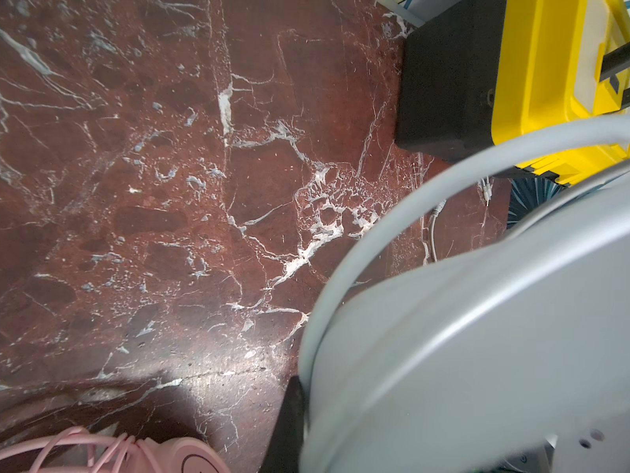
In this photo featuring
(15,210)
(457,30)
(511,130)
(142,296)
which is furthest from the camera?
(457,30)

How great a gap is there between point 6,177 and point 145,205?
0.263 ft

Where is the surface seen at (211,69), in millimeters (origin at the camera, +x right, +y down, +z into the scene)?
(-93, -140, 235)

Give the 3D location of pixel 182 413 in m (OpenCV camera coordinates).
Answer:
(-0.129, 0.161, 0.255)

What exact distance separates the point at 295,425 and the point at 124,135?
0.23 m

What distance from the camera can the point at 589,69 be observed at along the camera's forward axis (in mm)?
258

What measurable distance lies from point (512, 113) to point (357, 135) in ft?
0.52

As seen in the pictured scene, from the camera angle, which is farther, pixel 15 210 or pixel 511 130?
pixel 511 130

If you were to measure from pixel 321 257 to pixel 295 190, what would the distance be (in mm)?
84

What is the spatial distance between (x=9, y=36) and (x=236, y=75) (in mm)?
149

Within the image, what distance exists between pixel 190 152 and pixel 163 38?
0.09m

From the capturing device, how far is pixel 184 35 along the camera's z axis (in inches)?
8.68

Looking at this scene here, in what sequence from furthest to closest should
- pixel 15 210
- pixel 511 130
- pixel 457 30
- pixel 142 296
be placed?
pixel 457 30
pixel 511 130
pixel 142 296
pixel 15 210

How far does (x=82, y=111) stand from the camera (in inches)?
7.48

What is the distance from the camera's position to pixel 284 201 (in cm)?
29.1

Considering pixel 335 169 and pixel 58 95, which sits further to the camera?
pixel 335 169

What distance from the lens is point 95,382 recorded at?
212 millimetres

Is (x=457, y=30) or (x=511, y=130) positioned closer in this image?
(x=511, y=130)

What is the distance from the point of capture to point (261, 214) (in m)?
0.28

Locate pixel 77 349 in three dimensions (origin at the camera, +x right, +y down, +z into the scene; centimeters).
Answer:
(-18.6, 8.2, 20.3)

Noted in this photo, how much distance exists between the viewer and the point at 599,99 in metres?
0.29

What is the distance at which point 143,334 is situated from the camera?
228mm

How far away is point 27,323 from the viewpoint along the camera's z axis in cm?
18.6
